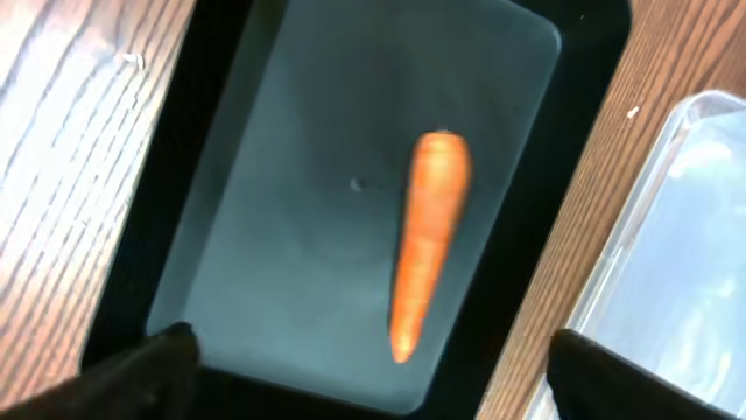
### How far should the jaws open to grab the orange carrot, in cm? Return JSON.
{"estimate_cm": 2.7}

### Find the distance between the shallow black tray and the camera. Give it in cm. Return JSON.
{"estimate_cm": 20.3}

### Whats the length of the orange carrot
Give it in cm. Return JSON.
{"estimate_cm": 13.1}

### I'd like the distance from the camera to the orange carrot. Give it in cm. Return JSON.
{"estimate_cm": 20.9}

